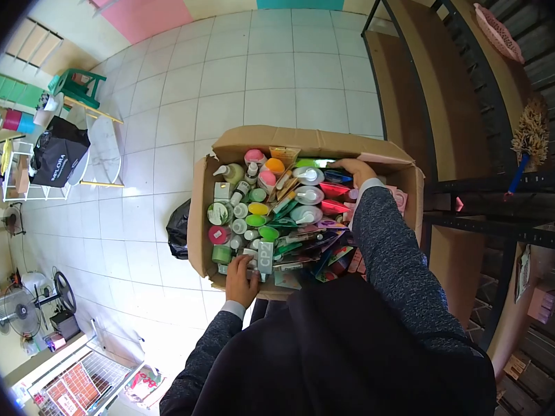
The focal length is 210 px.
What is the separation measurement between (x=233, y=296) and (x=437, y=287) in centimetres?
40.0

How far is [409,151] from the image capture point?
3.580 ft

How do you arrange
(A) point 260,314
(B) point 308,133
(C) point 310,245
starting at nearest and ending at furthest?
(C) point 310,245 < (B) point 308,133 < (A) point 260,314

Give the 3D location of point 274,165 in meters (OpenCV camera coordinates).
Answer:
(-0.008, -0.105, 0.527)

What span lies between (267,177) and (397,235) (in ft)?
1.12

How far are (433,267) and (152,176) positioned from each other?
1581 millimetres

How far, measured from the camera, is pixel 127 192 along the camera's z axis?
3.881ft

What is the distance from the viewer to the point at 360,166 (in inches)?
18.24

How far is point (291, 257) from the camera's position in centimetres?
54.7

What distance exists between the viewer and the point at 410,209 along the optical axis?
1.657 ft

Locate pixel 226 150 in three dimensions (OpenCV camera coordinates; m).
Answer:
(-0.131, -0.148, 0.526)

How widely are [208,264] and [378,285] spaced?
427 millimetres

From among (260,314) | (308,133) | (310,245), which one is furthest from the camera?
(260,314)

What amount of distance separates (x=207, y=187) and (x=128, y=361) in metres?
2.02

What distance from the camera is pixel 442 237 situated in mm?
658

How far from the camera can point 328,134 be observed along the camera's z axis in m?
0.58

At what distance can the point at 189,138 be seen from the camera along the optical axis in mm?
1158

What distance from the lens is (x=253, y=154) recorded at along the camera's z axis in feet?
1.74

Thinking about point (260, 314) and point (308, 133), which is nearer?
point (308, 133)

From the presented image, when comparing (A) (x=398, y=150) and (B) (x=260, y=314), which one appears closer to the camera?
(A) (x=398, y=150)

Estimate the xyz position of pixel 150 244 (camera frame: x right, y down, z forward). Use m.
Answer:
(-0.829, 0.228, 1.197)

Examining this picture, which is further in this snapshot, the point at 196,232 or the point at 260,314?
the point at 260,314

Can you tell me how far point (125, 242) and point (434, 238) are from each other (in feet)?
5.75
